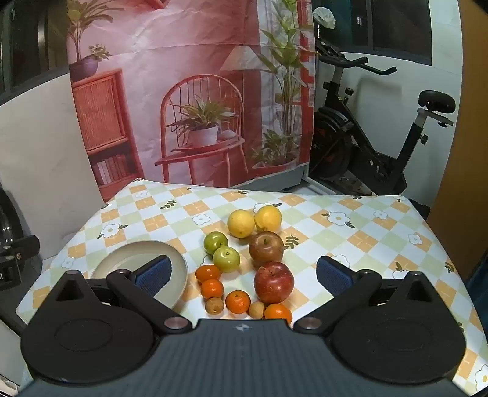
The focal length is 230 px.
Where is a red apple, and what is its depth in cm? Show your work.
Location: (273, 279)
Edge pixels: (253, 282), (294, 282)
Apparent size = 294 − 253 = 41 px
True size ≈ 6.0 cm
Depth = focal length × true size / apparent size = 230 × 6.0 / 41 = 33.7 cm
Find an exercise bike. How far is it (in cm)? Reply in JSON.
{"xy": [334, 154], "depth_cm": 138.8}
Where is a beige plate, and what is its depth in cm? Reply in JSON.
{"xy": [133, 255], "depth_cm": 42.2}
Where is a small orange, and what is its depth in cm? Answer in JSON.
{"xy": [238, 301], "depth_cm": 31.5}
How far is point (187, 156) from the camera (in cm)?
102.2
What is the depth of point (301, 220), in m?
0.517
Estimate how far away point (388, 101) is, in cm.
115.7
